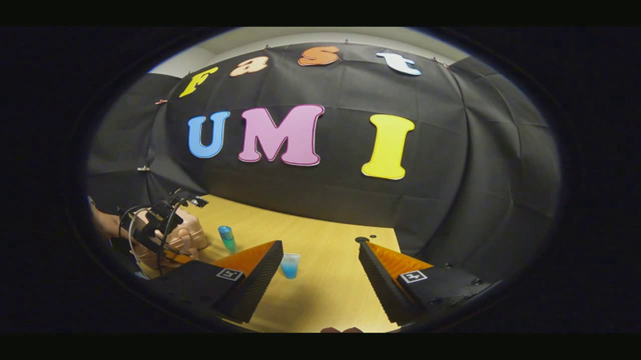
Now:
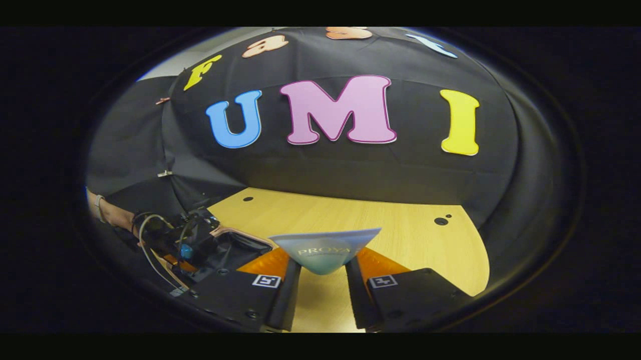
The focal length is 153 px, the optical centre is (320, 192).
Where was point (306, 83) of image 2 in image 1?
[260, 110]
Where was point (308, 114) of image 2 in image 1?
[256, 137]
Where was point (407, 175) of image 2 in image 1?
[332, 195]
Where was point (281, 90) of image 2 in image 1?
[243, 114]
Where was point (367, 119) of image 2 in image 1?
[297, 145]
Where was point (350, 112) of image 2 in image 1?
[286, 137]
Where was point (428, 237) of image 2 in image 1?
[341, 252]
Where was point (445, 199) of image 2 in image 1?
[375, 221]
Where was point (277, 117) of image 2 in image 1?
[236, 136]
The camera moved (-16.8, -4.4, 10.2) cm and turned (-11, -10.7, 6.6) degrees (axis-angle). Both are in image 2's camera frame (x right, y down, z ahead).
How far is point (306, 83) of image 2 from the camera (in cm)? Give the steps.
In image 1: (260, 110)
Lens distortion: too large to triangulate
Estimated depth: about 37.7 cm
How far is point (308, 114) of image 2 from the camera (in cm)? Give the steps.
In image 1: (256, 137)
Lens distortion: too large to triangulate
Estimated depth: about 45.4 cm
